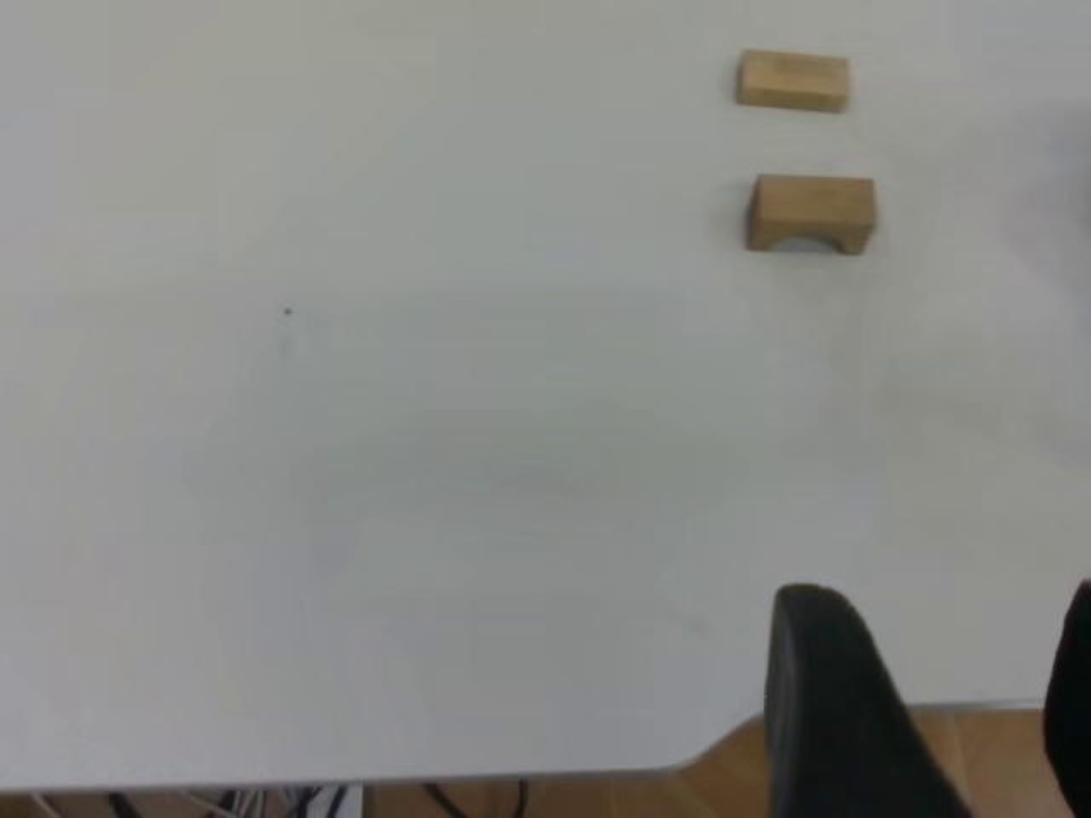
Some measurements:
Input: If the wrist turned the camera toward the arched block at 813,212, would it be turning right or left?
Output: right
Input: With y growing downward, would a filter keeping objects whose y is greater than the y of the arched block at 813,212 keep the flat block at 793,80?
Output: no
